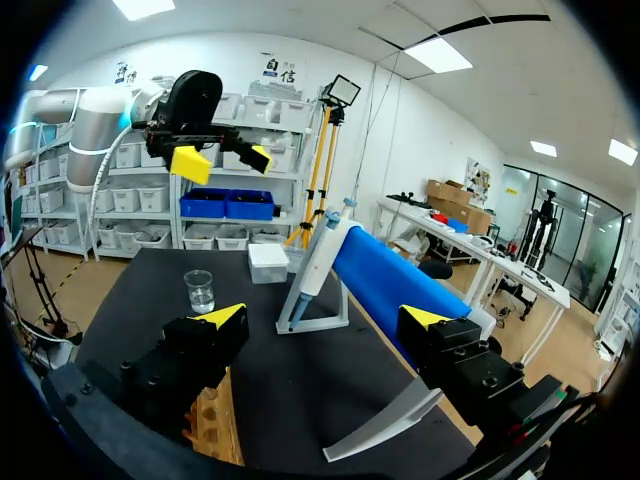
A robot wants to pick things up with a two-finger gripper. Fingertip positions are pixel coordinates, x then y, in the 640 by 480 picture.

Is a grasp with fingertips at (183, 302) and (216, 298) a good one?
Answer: No

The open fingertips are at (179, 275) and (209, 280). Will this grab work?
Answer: No

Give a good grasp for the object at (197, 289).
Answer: [[182, 290], [217, 285]]

